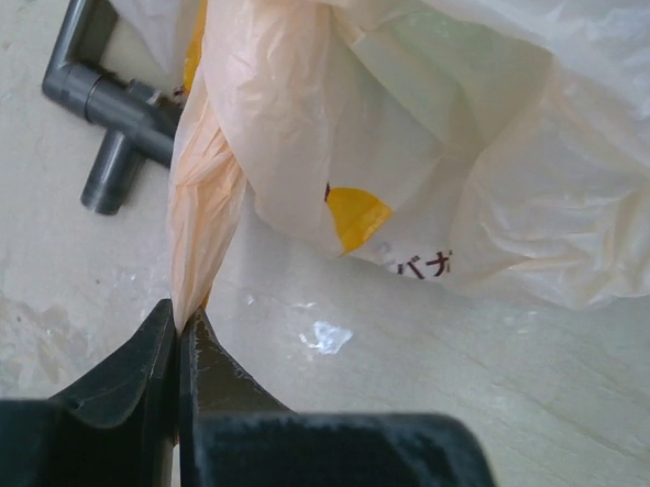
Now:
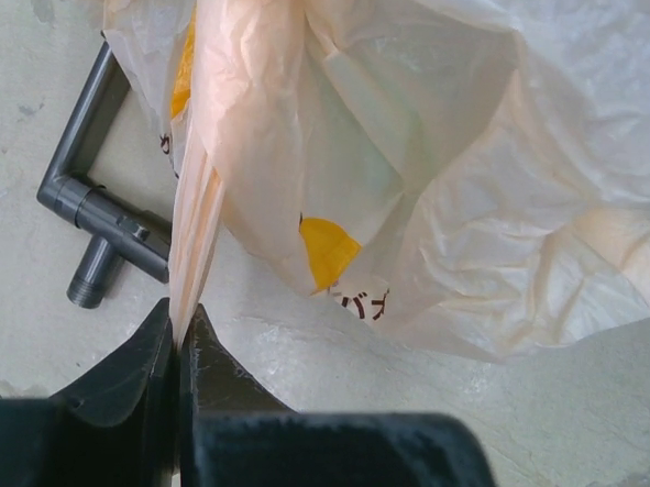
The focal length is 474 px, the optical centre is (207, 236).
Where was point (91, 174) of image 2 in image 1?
[102, 60]
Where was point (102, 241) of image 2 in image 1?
[117, 135]
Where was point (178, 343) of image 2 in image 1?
on the gripper
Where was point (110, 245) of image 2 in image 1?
[126, 139]
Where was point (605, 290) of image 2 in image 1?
out of view
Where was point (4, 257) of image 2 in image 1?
[13, 168]
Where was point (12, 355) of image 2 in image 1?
[28, 274]
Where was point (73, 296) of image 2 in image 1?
[87, 202]
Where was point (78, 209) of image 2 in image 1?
[87, 100]
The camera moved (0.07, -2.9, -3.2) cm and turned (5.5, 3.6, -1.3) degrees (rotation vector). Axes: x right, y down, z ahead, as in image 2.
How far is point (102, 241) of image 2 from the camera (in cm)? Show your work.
Same point in image 1: (117, 135)
Lens distortion: small
Corrected for the turn = (117, 135) rotated by (-5.5, -3.6, 1.3) degrees = (89, 178)
Shift in y = 178 − 241 = -63 px
Pixels from centre = 178 − 236 = -58 px
Depth = (focal length × move down − pixels from centre × move ahead) ÷ shift = (474 × (-2.9) − (-58) × (-3.2)) ÷ (-63) = (-1374.6 − 185.6) ÷ (-63) = -1560.2 ÷ (-63) = 24.8 cm
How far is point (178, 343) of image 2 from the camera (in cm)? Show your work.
Same point in image 1: it moves with the camera, so can't triangulate
Estimated depth ≈ 11.8 cm
